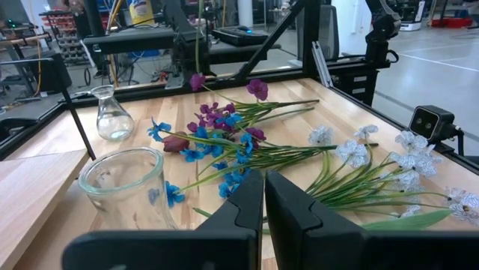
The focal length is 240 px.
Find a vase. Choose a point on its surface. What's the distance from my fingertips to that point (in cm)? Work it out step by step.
Where the fingertips would meet: pixel (264, 179), depth ≈ 11.0 cm
Vase: pixel (115, 123), depth ≈ 49.7 cm
Ahead = object depth - fingertip depth = 49.7 - 11.0 = 38.7 cm
Right of the fingertips ≈ -27.0 cm
Down from the fingertips ≈ -4.8 cm
Distance = √(ahead² + right² + down²) = √(38.7² + (-27.0)² + (-4.8)²) = 47.4 cm
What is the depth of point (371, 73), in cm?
86.1
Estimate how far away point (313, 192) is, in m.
0.32
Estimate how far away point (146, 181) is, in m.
0.14
